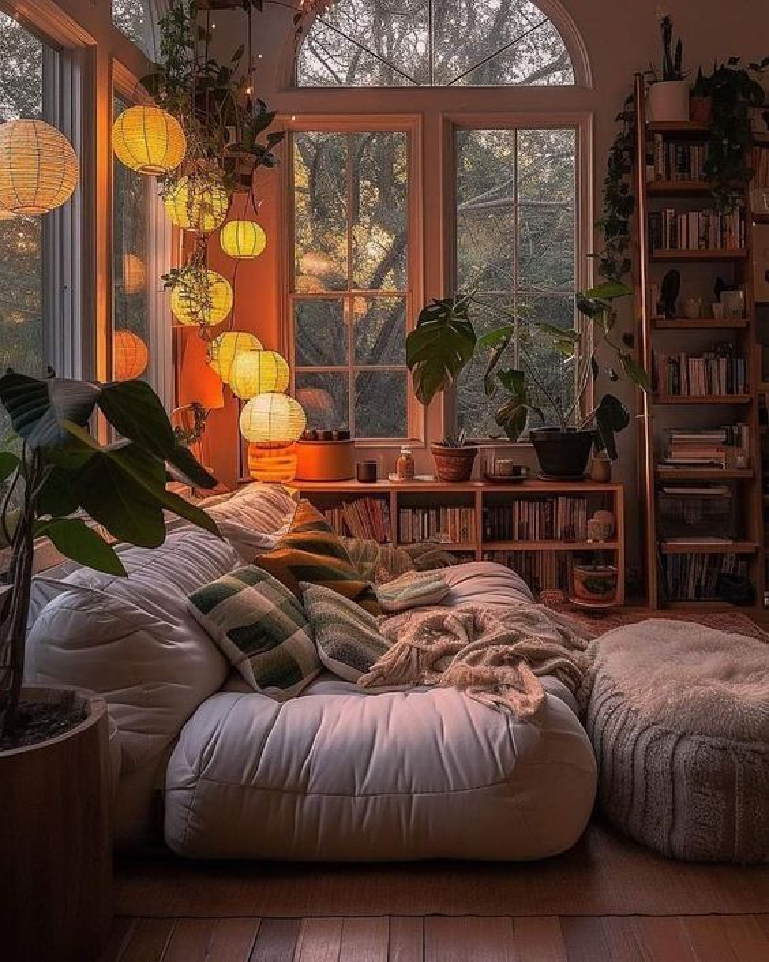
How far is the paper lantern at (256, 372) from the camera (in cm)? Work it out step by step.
Endpoints: (229, 374), (290, 374)
Actual size ≈ 29.6 cm
Size in the image = 290 - 229 = 61 px
Focal length ≈ 1060 px
Depth = focal length · actual size / size in the image = 1060 · 29.6 / 61 = 514.4 cm
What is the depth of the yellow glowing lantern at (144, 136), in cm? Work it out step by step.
Endpoints: (111, 141), (186, 141)
Actual size ≈ 28.6 cm
Size in the image = 186 - 111 = 75 px
Depth = focal length · actual size / size in the image = 1060 · 28.6 / 75 = 404.2 cm
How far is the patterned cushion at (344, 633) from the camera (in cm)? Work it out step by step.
Endpoints: (301, 586), (380, 658)
Actual size ≈ 30.7 cm
Size in the image = √((380 - 301)² + (658 - 586)²) = 107 px
Depth = focal length · actual size / size in the image = 1060 · 30.7 / 107 = 304.1 cm
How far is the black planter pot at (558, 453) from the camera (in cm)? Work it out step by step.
Endpoints: (529, 440), (594, 440)
Actual size ≈ 34.0 cm
Size in the image = 594 - 529 = 65 px
Depth = focal length · actual size / size in the image = 1060 · 34.0 / 65 = 554.5 cm
